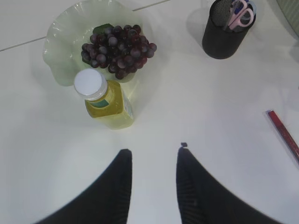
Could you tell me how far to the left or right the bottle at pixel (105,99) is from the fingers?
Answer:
Left: 69 mm
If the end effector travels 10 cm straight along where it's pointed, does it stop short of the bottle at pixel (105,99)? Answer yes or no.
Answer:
Yes
